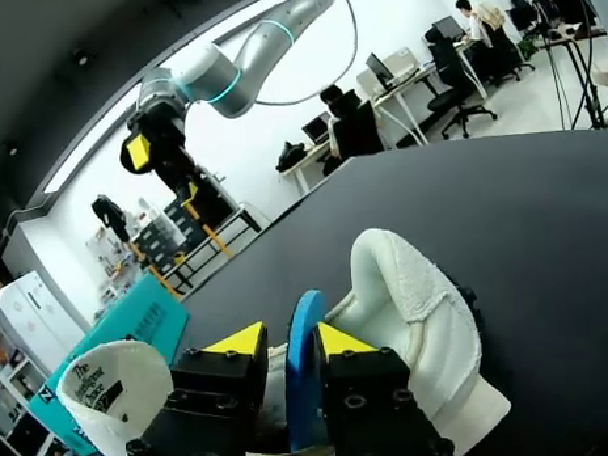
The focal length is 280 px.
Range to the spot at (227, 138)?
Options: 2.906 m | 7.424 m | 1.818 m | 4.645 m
2.906 m

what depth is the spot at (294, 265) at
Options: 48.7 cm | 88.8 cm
48.7 cm

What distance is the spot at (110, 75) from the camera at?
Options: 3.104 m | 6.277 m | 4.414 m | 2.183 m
2.183 m

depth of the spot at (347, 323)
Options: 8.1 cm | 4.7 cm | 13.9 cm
13.9 cm

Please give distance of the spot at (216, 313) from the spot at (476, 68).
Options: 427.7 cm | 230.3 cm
427.7 cm

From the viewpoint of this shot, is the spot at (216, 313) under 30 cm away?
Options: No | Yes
No

